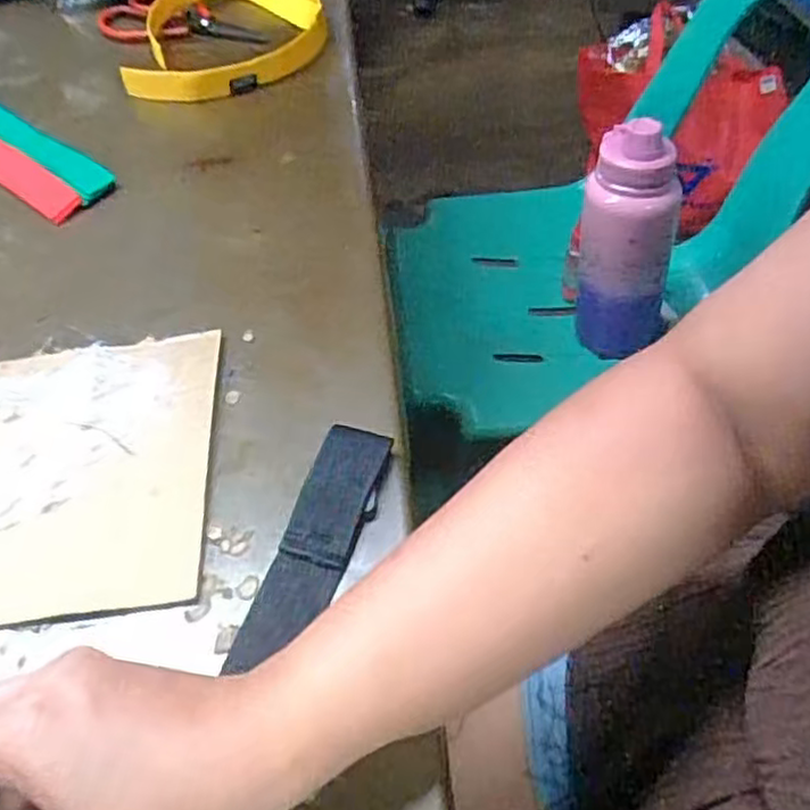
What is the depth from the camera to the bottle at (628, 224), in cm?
74.5
